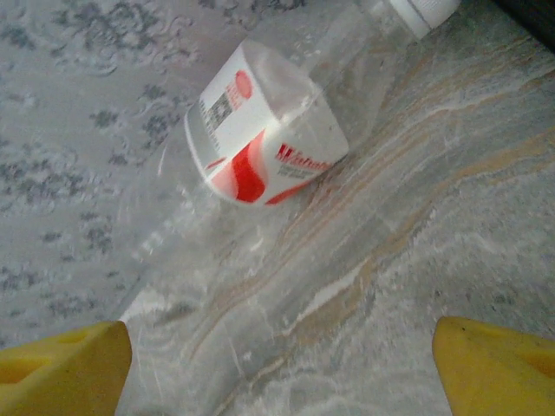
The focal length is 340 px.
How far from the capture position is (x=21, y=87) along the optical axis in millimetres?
164

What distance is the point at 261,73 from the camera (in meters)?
0.138

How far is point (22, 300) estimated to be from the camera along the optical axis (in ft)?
0.971

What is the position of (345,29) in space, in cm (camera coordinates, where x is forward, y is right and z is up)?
(13.8, 2.8, 7.4)

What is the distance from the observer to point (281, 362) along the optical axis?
0.639 ft

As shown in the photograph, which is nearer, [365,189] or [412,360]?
[412,360]

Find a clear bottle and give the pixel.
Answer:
[261,138]

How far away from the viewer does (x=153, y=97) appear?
198 millimetres

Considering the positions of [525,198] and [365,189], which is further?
[365,189]

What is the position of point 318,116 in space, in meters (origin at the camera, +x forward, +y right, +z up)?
(0.140, 0.017, 0.038)

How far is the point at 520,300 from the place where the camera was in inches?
4.78

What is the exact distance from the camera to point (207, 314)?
244 mm

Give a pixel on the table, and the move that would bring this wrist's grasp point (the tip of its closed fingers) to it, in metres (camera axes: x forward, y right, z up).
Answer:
(415, 226), offset (0.056, 0.060, 0.027)

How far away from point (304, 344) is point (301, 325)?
0.033 feet

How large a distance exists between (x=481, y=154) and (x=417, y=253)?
1.88 inches

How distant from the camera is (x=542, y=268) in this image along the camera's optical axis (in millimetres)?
118

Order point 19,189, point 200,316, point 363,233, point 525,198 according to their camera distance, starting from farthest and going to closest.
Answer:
point 200,316 > point 19,189 > point 363,233 > point 525,198

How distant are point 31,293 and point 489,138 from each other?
35.5 centimetres

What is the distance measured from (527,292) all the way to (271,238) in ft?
0.421
